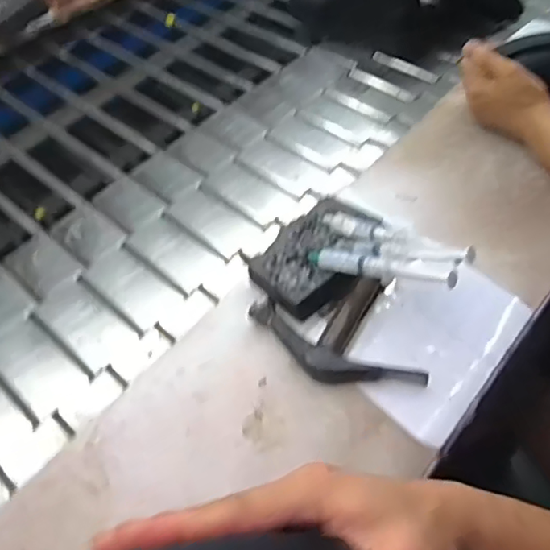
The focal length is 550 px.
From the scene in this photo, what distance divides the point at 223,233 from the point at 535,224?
368mm

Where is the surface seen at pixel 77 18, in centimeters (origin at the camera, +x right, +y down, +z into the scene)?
(-37.7, -49.9, 109.7)

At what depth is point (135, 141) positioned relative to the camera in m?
0.81

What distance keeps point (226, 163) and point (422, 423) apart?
461mm

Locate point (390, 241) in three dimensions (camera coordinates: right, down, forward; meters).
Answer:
(0.106, -0.031, 0.493)

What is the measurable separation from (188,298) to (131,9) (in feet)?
2.46

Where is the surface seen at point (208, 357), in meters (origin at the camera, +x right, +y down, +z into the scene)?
(-0.059, 0.076, 0.523)

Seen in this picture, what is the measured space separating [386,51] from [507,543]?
31.30 inches

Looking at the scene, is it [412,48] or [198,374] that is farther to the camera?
[412,48]

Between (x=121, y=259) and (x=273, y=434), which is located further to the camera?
(x=121, y=259)

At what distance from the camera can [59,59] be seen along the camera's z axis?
3.390 ft

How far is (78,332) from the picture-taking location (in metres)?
0.63

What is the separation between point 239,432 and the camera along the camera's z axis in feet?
1.57

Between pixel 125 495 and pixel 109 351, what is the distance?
0.612ft

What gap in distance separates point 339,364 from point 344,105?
487mm

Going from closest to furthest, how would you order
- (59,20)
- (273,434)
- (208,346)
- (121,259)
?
1. (273,434)
2. (208,346)
3. (121,259)
4. (59,20)

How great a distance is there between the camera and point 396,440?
0.45 metres

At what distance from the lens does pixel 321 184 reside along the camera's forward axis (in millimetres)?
720

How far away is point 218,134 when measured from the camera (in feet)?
2.63

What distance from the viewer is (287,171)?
747 mm

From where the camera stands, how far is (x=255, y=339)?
52.8 cm

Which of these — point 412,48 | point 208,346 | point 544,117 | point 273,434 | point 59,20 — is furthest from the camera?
point 59,20

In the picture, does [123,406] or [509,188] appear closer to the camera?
[123,406]
